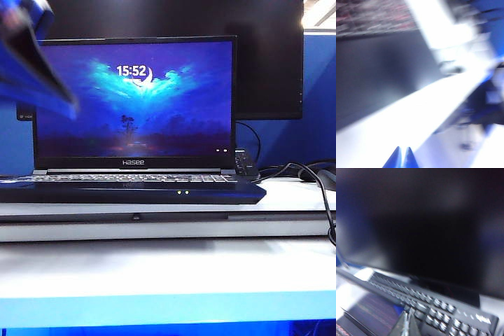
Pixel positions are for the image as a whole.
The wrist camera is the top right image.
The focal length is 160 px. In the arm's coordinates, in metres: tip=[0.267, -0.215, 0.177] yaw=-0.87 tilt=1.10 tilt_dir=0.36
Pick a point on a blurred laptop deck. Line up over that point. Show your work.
Blurred laptop deck: pixel (357, 77)
Spot straight below the gripper: (359, 155)
Gap right in the picture ≈ -0.024 m
Gap up in the picture ≈ 0.074 m
Picture right, in the arm's axes = (cos(yaw), sin(yaw)) = (cos(-0.87), sin(-0.87)) = (0.645, -0.764)
Picture up, in the arm's axes = (-sin(yaw), cos(yaw)) = (0.764, 0.645)
Move = gap right × picture right + gap up × picture up = -0.024 × (0.645, -0.764) + 0.074 × (0.764, 0.645) = (0.041, 0.066) m
Goal = tip + move = (0.267, -0.215) + (0.041, 0.066) = (0.308, -0.149) m
Distance to move = √(0.041² + 0.066²) = 0.078 m
Lined up to begin with (within 0.02 m)? 0.078 ≥ 0.02, so no
